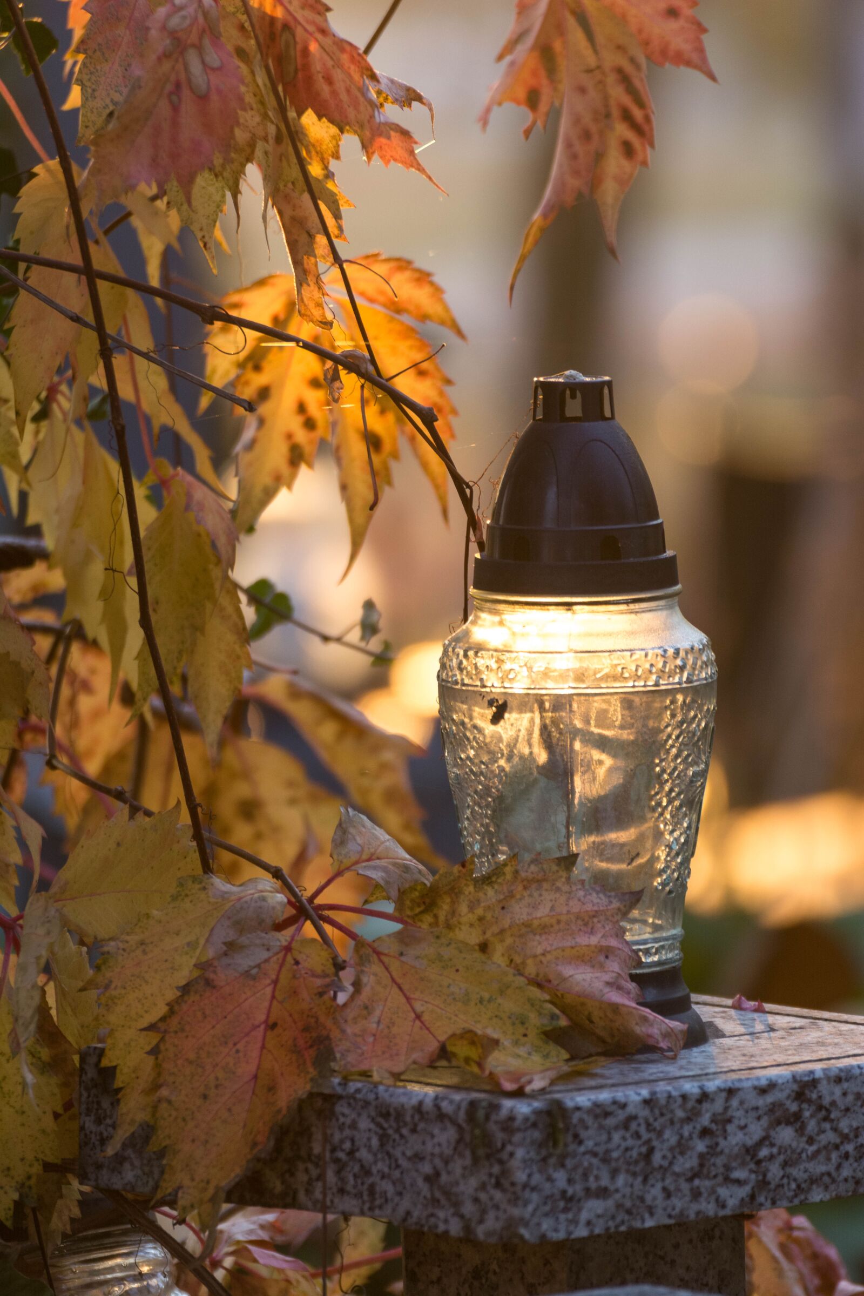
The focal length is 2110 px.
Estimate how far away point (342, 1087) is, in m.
0.67
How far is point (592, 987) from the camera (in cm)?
67.9
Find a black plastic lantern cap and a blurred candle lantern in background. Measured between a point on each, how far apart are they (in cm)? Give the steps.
Black plastic lantern cap: pixel (575, 504), depth ≈ 74.0 cm
Blurred candle lantern in background: pixel (585, 682), depth ≈ 74.9 cm
Gap in the image plane ≈ 6.3 cm
Depth gap = 74.9 - 74.0 = 0.9 cm
Total distance = √(gap in the image plane² + depth gap²) = √(6.3² + 0.9²) = 6.4 cm
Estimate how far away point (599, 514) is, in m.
0.74
